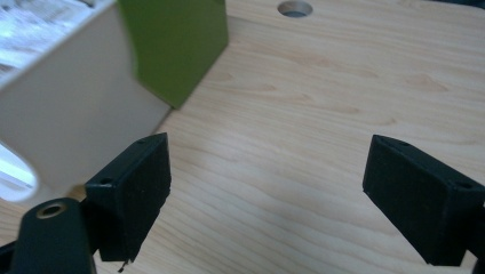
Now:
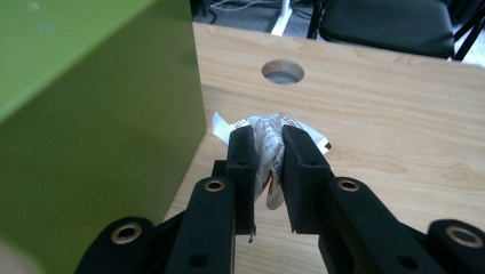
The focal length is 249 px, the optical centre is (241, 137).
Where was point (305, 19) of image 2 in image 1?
out of view
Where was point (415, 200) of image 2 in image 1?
[378, 93]
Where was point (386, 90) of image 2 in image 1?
[380, 24]
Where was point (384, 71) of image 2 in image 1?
[384, 10]
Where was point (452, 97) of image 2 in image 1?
[439, 31]
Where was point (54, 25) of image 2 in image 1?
out of view
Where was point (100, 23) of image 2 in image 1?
out of view
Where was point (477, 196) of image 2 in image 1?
[428, 94]
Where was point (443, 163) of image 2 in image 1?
[409, 74]
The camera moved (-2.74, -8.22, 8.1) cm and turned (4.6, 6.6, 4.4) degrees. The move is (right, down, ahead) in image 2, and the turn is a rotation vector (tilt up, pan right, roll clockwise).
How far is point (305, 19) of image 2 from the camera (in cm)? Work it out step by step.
In image 1: out of view, so can't triangulate
Estimated depth: about 175.6 cm
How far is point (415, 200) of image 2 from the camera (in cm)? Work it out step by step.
In image 1: (378, 93)
Lens distortion: small
With the camera's turn undone = (378, 93) rotated by (-4.6, -6.6, -4.4) degrees = (339, 107)
Disparity in y = 107 - 200 = -93 px
Pixels from centre = 107 - 137 = -30 px
Depth = (focal length * move down - pixels from centre * move ahead) / disparity = (249 * (-8.22) - (-30) * 8.1) / (-93) = (-2046.78 - (-243)) / (-93) = -1803.78 / (-93) = 19.4 cm
